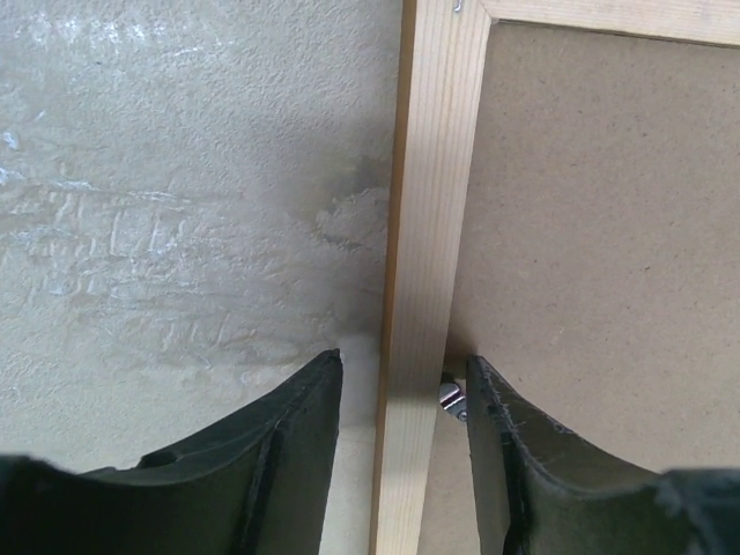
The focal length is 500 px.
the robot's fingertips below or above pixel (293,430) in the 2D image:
above
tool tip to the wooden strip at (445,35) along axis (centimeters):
3.2
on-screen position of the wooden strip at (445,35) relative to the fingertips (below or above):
above
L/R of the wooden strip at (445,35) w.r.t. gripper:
right
